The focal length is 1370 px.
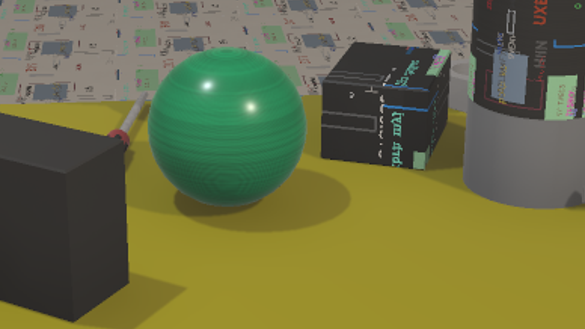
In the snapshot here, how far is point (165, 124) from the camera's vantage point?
1.803 ft

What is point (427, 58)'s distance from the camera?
2.115 ft

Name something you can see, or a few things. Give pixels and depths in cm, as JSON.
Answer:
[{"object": "ball", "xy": [226, 127], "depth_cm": 53.9}, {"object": "box", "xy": [15, 209], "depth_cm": 47.8}]

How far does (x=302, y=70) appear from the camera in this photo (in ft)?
9.671

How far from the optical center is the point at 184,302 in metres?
0.500

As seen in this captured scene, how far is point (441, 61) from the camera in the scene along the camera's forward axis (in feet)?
2.102

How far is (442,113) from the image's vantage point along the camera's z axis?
65.2 centimetres

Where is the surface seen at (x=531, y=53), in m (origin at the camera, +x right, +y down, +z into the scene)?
(0.096, -0.045, 0.556)

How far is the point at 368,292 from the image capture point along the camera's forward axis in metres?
0.510

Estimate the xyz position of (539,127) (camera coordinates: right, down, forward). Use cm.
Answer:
(10.1, -1.5, 56.7)

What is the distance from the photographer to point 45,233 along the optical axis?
1.559ft
